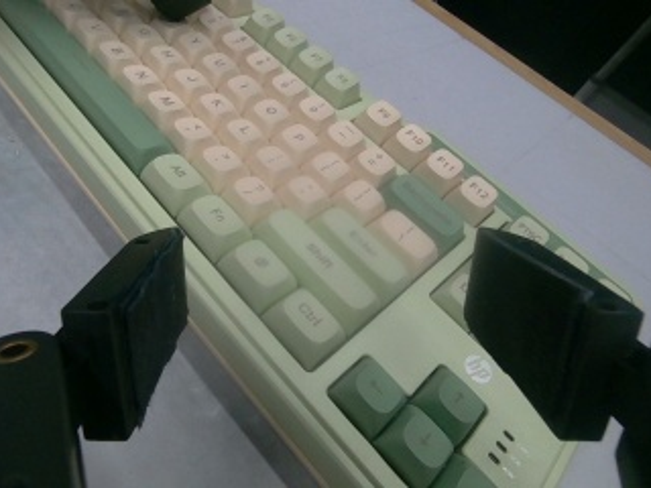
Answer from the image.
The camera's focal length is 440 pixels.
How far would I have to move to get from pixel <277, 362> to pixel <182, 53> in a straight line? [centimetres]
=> 16 centimetres
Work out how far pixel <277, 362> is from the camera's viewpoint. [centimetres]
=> 13 centimetres
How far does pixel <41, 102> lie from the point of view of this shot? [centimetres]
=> 17 centimetres
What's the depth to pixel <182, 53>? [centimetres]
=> 21 centimetres
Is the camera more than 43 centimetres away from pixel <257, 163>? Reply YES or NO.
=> NO
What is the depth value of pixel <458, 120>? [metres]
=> 0.32 metres
